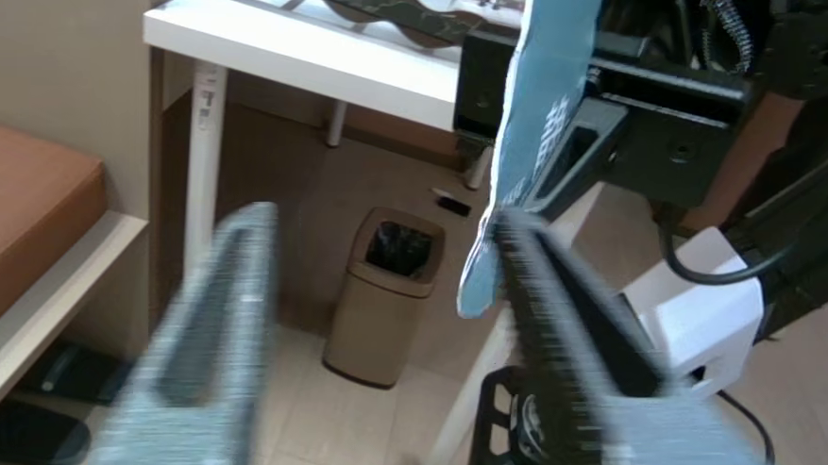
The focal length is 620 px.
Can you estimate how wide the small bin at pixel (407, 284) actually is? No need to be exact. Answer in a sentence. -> The physical width of the small bin at pixel (407, 284) comes out to 6in.
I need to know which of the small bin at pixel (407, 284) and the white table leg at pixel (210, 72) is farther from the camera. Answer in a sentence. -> Between the white table leg at pixel (210, 72) and the small bin at pixel (407, 284), the one that lies farther from the camera is the small bin.
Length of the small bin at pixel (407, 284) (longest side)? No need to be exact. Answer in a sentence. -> Measured end to end, the small bin at pixel (407, 284) is approximately 13in.
